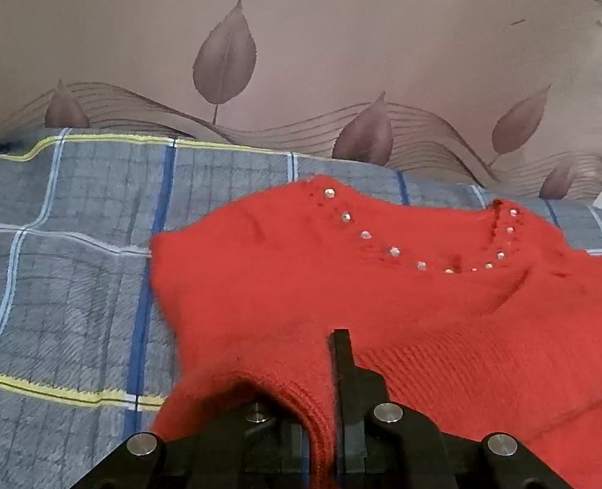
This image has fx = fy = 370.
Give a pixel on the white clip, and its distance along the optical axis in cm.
not in this picture
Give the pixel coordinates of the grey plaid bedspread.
(3, 302)
